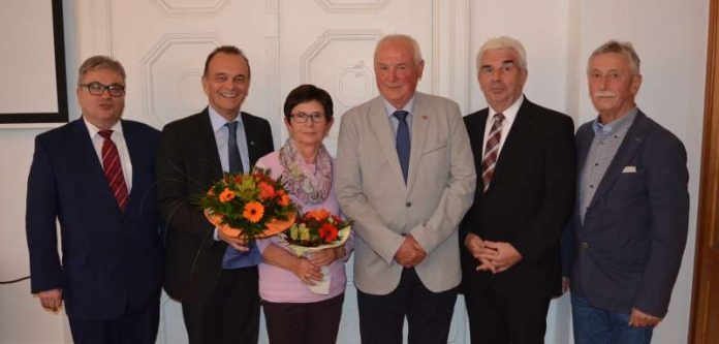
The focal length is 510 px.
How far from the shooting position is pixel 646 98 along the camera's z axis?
9.13 feet

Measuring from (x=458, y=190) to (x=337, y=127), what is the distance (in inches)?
49.8

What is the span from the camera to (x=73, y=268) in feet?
7.51

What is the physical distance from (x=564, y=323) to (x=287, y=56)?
237cm

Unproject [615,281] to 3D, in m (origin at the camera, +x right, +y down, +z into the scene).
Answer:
(1.07, 0.46, 2.13)

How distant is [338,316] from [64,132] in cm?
152

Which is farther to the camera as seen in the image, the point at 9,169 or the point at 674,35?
the point at 9,169

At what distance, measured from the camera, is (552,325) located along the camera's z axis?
3262 millimetres

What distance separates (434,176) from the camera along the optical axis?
2324mm

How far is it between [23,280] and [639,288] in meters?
3.64

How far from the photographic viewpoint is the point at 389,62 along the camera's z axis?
233 centimetres

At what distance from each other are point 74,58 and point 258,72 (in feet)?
3.93

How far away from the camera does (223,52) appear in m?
2.51

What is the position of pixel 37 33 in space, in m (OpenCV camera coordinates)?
(-2.02, -0.87, 3.20)

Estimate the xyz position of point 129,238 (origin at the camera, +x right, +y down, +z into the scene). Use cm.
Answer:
(-105, 30, 233)

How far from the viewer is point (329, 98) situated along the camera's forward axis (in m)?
2.35

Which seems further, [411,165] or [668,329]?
[668,329]

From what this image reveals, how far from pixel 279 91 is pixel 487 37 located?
1.35 metres

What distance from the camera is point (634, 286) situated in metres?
2.10

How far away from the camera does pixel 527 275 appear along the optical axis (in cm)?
229

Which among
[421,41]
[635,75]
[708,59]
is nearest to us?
[635,75]

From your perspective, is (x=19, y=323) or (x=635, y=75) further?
(x=19, y=323)

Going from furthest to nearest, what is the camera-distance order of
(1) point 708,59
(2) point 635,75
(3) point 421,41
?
(3) point 421,41
(1) point 708,59
(2) point 635,75
